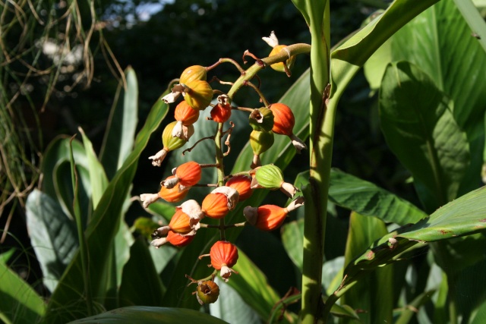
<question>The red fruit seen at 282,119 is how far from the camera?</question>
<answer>665 millimeters</answer>
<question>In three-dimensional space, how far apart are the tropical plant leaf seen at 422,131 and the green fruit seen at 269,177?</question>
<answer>378 millimeters</answer>
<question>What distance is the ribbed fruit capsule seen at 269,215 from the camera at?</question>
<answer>669 millimeters</answer>
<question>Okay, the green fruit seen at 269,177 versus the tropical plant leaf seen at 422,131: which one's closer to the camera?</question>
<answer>the green fruit</answer>
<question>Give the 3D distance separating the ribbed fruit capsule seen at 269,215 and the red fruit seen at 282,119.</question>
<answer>69 millimeters</answer>
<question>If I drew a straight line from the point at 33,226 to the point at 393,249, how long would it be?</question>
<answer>638 millimeters</answer>
